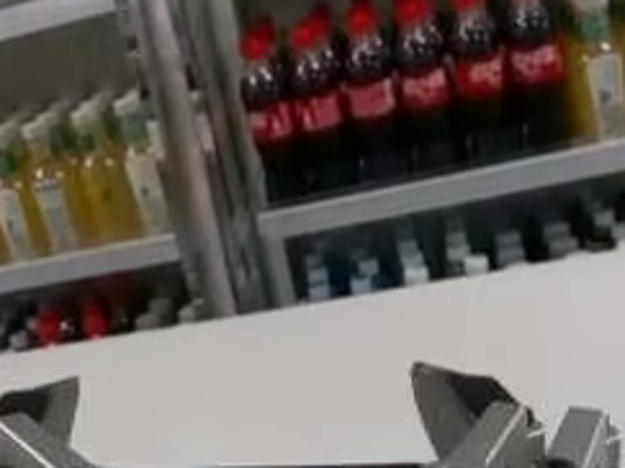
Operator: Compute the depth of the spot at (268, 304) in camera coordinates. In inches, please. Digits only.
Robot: 46.3
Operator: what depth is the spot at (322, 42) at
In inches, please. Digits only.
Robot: 44.9
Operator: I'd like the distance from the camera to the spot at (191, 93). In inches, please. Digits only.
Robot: 40.9
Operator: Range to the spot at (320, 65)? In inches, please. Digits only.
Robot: 44.7
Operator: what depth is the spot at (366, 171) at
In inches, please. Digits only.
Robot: 46.3
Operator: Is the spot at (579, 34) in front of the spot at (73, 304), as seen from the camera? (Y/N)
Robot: Y
